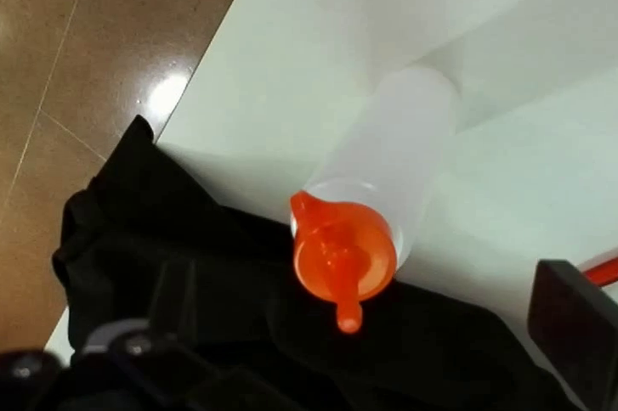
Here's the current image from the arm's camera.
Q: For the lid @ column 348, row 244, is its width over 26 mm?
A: yes
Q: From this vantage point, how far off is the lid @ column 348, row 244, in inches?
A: 9.9 in
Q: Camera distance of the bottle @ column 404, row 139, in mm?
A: 305 mm
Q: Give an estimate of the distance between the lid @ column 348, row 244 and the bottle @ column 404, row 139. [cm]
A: 8.2 cm
